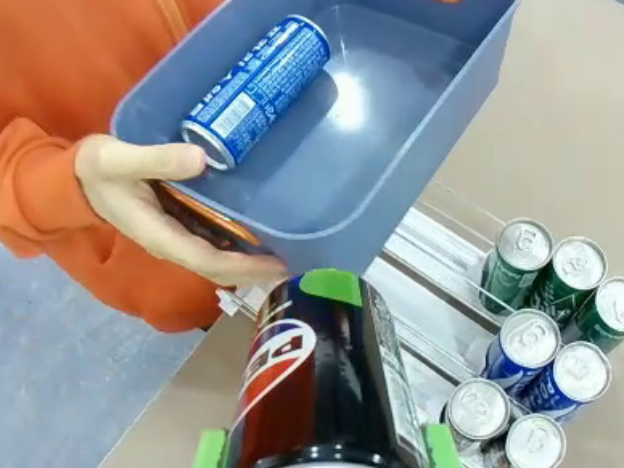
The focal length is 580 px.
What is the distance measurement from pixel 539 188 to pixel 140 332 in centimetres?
128.3

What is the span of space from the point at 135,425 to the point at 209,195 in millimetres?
304

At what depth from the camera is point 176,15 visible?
1.669 ft

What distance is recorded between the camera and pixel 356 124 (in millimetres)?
475

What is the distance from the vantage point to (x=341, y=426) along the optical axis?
109 millimetres

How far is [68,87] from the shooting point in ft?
1.529

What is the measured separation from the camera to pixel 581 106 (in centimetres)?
73.0

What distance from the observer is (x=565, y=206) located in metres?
0.662

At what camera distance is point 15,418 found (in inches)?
60.38

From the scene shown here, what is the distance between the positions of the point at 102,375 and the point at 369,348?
161.3cm

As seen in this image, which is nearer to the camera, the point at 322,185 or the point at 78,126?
the point at 322,185

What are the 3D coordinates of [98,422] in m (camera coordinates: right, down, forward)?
(-0.612, 0.527, 1.512)

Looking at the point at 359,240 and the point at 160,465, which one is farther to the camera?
the point at 160,465

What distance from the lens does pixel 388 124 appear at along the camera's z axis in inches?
18.52

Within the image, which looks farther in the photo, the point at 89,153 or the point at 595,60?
the point at 595,60

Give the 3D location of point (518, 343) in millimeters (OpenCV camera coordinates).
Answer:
(172, 90, 454)

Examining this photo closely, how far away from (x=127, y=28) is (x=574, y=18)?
0.689m

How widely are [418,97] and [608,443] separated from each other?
40.6 cm

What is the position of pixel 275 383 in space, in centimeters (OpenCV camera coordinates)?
(-0.8, 3.4, 12.8)

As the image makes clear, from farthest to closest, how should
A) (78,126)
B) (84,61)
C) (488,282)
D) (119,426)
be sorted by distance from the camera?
(119,426) > (488,282) > (78,126) > (84,61)

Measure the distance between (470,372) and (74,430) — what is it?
1.328 meters

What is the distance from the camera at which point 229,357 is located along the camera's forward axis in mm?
626

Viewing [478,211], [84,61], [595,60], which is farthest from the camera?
[595,60]
